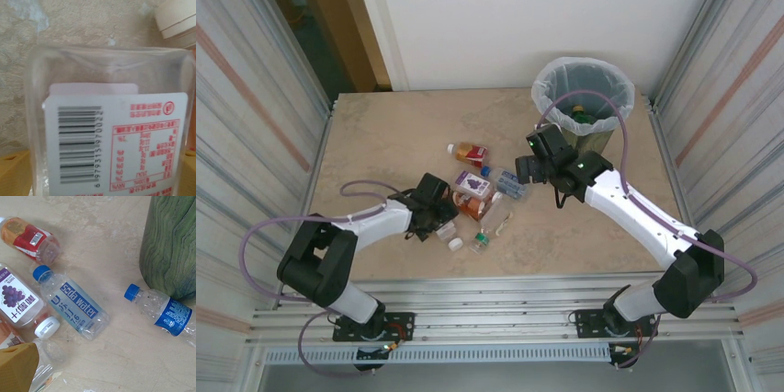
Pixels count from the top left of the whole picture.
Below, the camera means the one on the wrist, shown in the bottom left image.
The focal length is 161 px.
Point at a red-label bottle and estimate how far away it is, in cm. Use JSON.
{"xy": [28, 237], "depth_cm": 28.2}
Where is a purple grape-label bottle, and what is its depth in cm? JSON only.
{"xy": [18, 300], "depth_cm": 26.9}
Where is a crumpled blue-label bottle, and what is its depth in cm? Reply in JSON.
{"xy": [173, 316], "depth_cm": 25.7}
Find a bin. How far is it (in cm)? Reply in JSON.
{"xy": [191, 245], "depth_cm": 15.3}
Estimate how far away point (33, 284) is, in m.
0.319
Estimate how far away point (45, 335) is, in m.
0.264
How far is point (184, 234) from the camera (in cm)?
15.2
